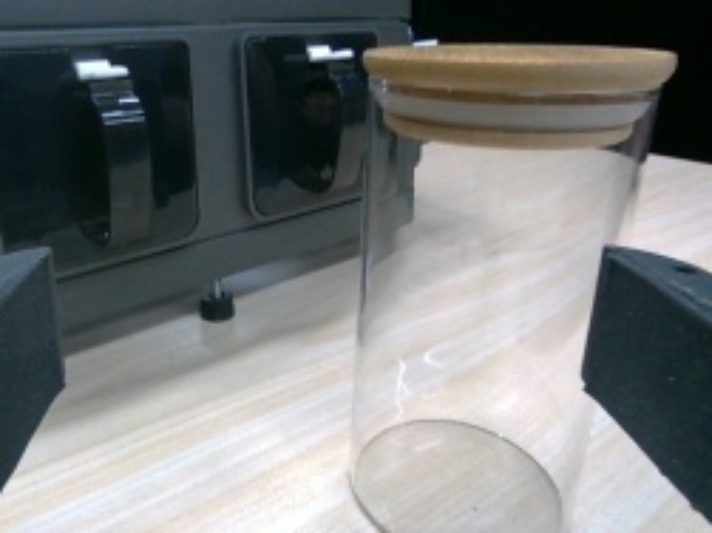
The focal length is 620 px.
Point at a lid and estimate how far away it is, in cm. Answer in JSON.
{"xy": [486, 94], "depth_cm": 12.0}
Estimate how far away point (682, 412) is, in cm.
7.9
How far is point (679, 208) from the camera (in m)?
0.459
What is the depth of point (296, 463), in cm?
19.8
